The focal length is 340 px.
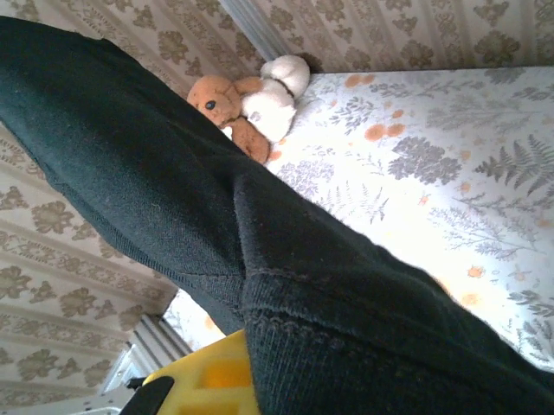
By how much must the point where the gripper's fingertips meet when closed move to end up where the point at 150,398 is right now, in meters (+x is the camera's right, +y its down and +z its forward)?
(-0.023, -0.003, -0.037)

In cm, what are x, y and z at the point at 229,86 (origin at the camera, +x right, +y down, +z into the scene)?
(-10.8, -26.2, 72.9)

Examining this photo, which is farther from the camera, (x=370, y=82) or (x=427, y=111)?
(x=370, y=82)

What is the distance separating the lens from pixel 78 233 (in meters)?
0.675

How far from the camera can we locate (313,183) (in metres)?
0.691

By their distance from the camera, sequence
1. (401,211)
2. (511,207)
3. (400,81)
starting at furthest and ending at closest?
(400,81) > (401,211) > (511,207)

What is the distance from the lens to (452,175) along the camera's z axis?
0.526 metres

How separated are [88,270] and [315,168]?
1.716 ft

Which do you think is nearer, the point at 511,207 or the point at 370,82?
the point at 511,207

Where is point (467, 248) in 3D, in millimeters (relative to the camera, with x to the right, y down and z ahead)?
(260, 57, 464)

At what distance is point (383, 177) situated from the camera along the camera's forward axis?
23.62 inches

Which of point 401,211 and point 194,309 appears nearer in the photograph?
point 401,211

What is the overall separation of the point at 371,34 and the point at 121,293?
0.776 m

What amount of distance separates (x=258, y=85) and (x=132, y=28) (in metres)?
0.276

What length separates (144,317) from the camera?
0.808 meters

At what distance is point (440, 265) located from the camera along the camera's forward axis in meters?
0.475

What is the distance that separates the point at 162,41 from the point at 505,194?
0.687 metres

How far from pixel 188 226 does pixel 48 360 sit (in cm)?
80.0

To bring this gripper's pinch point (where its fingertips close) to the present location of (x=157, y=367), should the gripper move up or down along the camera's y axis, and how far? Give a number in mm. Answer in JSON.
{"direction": "down", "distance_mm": 302}

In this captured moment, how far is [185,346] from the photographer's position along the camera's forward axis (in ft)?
2.253

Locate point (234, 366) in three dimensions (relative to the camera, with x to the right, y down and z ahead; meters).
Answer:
(-0.010, 0.033, 0.071)

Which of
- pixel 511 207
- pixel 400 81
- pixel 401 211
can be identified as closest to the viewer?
pixel 511 207

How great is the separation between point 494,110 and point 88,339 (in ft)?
2.988

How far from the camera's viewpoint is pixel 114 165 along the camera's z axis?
0.121 meters

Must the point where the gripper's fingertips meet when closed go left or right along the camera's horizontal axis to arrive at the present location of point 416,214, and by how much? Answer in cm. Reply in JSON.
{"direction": "right", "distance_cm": 21.5}

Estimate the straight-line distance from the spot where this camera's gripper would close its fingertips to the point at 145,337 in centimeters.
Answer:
78.9

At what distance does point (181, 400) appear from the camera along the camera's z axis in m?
0.056
